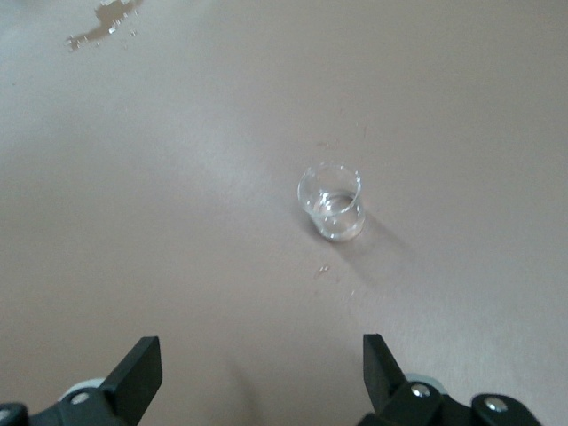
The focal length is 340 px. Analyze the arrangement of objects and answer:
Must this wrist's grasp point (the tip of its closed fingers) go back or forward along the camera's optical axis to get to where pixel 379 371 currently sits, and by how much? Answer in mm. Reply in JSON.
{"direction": "back", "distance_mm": 42}

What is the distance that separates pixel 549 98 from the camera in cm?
29.6

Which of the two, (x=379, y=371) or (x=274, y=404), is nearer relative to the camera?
(x=379, y=371)

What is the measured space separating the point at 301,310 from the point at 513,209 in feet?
0.615

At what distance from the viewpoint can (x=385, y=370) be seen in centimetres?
11.7

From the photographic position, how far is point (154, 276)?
0.344 meters

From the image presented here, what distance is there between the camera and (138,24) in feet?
1.863

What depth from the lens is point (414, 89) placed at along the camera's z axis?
34.5 cm

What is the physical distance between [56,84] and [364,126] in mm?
526

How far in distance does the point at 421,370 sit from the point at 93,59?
641mm

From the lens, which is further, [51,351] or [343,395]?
[51,351]

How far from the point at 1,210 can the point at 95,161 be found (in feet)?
0.504

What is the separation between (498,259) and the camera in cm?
25.6

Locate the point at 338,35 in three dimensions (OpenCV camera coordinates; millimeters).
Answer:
(63, -215, 410)

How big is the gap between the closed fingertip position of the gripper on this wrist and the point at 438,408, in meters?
0.087

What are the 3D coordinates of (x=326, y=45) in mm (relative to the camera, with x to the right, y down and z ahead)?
(48, -202, 409)

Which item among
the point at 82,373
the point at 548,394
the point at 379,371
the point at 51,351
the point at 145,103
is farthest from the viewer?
the point at 145,103

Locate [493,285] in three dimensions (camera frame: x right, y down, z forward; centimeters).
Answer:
(15.2, 5.2, 25.0)

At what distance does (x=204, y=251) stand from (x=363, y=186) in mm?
165

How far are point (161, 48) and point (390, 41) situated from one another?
0.340 meters

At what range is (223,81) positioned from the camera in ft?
1.441

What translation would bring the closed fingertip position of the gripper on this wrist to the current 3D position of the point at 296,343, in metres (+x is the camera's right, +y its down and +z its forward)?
(0.020, 0.044, 0.112)

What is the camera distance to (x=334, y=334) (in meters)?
0.270

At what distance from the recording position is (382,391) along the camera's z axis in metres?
0.121

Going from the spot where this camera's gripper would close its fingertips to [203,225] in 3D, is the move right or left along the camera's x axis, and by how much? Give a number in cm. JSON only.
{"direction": "left", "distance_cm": 7.3}

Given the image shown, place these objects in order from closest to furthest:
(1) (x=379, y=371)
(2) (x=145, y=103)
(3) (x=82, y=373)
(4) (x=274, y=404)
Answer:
(1) (x=379, y=371), (4) (x=274, y=404), (3) (x=82, y=373), (2) (x=145, y=103)

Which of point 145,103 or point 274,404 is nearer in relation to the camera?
point 274,404
